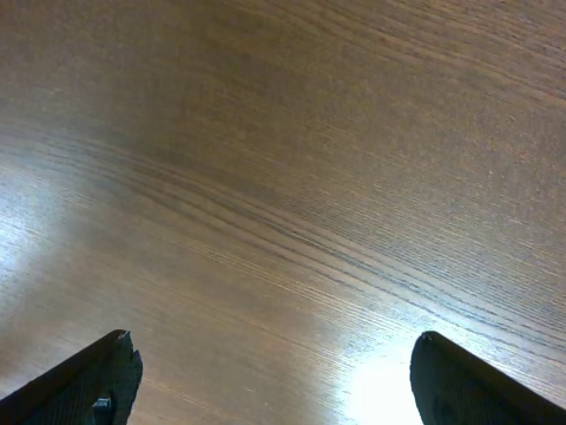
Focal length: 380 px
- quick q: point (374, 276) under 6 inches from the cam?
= No.
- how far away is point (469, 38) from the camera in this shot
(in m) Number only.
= 0.262
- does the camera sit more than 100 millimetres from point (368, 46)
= Yes.
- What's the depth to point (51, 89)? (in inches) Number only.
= 11.9
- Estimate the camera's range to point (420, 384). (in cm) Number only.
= 9.2
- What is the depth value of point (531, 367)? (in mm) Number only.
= 314
